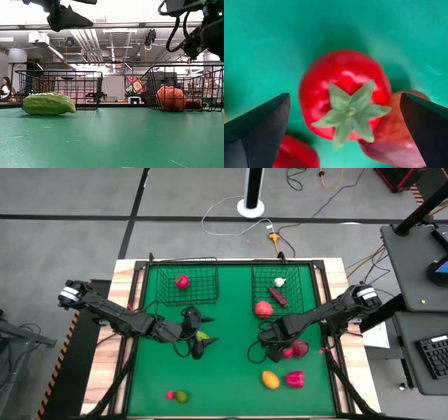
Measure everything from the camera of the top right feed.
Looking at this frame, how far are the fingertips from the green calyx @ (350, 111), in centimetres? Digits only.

1.6

